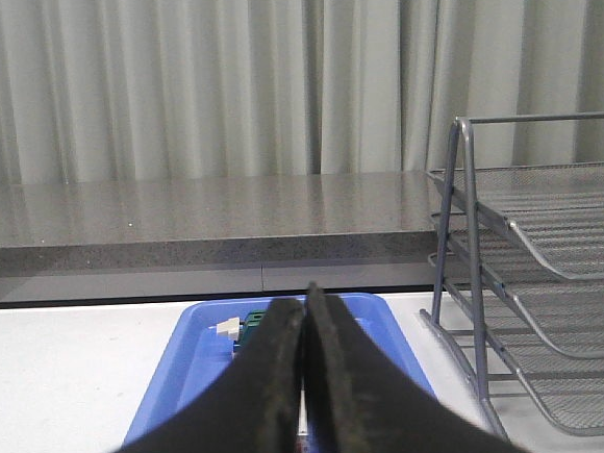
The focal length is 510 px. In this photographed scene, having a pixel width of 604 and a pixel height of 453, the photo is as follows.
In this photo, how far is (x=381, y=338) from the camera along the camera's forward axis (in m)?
0.607

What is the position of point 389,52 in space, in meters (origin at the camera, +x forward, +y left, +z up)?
(1.213, -0.210, 0.416)

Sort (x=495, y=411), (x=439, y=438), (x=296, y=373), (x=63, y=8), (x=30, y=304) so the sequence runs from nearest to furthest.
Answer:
(x=439, y=438)
(x=296, y=373)
(x=495, y=411)
(x=30, y=304)
(x=63, y=8)

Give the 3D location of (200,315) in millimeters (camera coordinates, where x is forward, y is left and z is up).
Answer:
(665, 131, -114)

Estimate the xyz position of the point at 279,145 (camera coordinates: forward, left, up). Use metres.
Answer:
(1.317, 0.058, 0.211)

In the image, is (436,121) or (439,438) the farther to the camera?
(436,121)

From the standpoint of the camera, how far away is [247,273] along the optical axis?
773 millimetres

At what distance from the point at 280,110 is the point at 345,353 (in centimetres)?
124.1

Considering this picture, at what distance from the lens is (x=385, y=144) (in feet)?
4.234

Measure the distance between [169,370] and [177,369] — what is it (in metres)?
0.020

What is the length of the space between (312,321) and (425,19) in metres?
1.231

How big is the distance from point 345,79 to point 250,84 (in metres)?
0.237

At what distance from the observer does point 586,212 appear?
56.9cm

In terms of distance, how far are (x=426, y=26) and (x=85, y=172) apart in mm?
923

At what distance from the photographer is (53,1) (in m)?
1.214

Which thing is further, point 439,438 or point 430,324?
point 430,324

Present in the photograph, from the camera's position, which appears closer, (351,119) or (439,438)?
(439,438)

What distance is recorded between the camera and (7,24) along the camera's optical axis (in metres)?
1.221

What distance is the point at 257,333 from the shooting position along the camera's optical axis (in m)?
0.103

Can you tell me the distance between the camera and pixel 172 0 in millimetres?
1199

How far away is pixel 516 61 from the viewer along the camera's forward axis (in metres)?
1.227

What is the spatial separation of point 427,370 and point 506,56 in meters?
0.951

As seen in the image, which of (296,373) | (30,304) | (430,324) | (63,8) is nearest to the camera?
(296,373)
